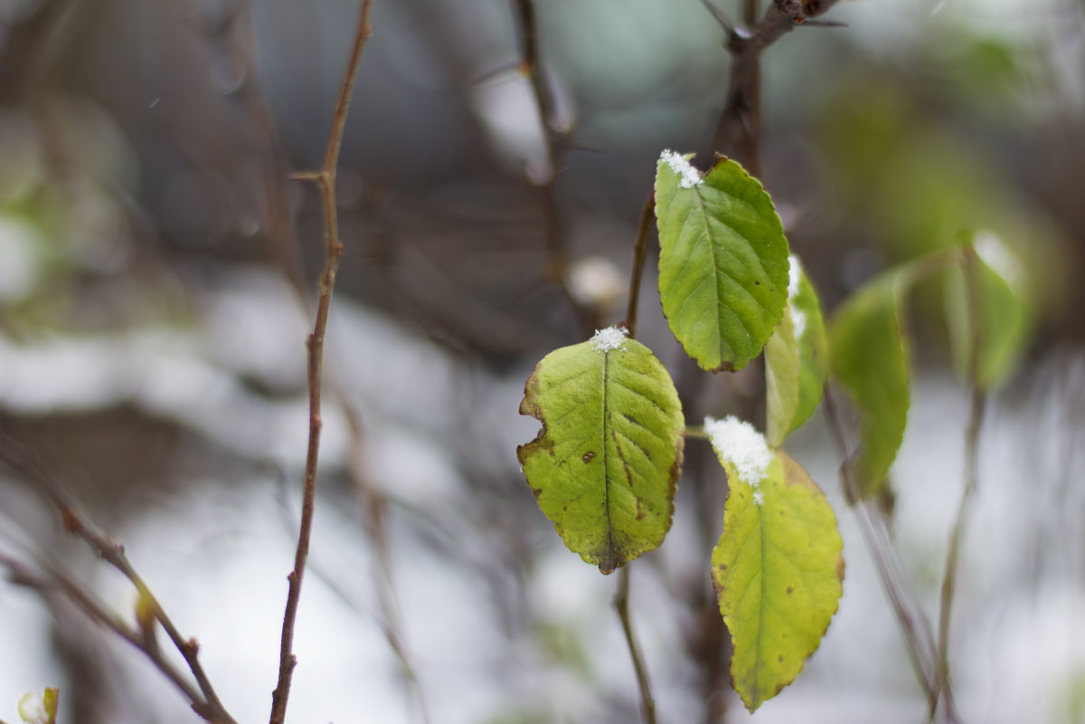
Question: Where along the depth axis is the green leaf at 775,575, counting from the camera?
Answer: ~5.7 inches.

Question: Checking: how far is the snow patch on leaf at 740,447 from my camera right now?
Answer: ~5.9 inches.

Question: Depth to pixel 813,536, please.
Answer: ~5.8 inches.

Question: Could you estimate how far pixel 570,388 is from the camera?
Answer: ~5.5 inches.

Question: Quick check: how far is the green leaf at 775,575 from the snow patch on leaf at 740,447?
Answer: ~0.8 inches.

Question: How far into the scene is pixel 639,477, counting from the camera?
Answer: ~5.3 inches.

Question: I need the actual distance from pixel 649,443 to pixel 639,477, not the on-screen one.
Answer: ~0.2 inches.

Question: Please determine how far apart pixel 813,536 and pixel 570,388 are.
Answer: ~1.9 inches.

